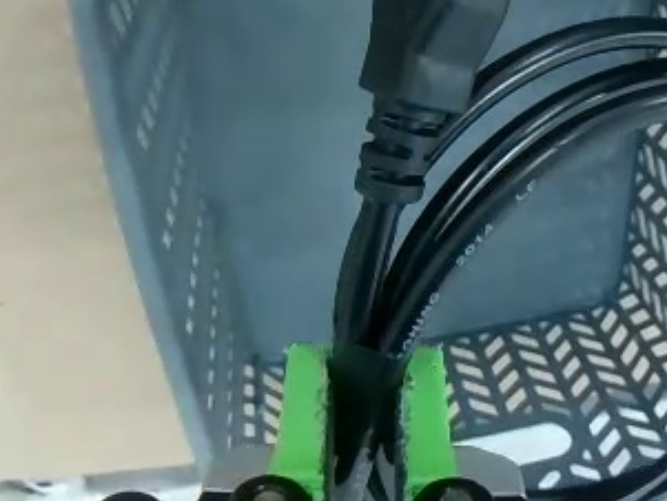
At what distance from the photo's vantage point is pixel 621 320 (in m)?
0.401

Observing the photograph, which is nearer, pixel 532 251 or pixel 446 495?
pixel 446 495

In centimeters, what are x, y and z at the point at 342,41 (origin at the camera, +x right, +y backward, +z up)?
(0.3, -31.8, 8.4)

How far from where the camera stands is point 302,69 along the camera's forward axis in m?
0.323

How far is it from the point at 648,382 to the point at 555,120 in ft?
0.889

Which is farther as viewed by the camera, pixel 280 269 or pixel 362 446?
pixel 280 269

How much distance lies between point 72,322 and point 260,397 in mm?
100

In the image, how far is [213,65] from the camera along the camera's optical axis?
0.317 meters

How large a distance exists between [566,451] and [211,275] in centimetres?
17.4

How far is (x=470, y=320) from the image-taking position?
411 millimetres

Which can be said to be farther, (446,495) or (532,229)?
(532,229)

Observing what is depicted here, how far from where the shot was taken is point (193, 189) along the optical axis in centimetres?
30.8

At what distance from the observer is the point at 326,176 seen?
353 millimetres

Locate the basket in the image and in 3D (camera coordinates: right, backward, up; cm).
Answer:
(145, 189), at (-5.2, -21.7, 1.6)

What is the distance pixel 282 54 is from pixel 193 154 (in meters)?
0.053

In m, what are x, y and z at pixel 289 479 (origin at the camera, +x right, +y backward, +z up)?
(-0.007, -0.111, -0.032)

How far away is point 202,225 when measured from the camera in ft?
1.056

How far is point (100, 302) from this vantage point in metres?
0.380
